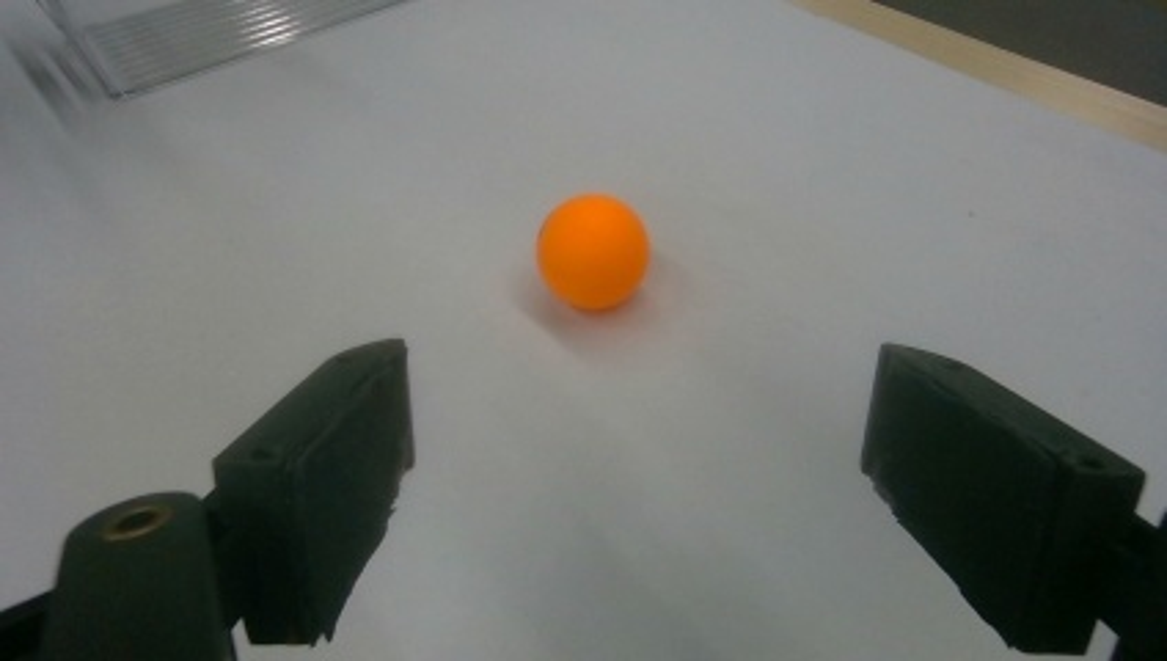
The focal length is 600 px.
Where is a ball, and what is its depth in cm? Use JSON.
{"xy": [593, 252], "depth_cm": 20.1}
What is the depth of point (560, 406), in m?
0.202
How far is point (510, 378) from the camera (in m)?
0.208
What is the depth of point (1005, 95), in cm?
32.5
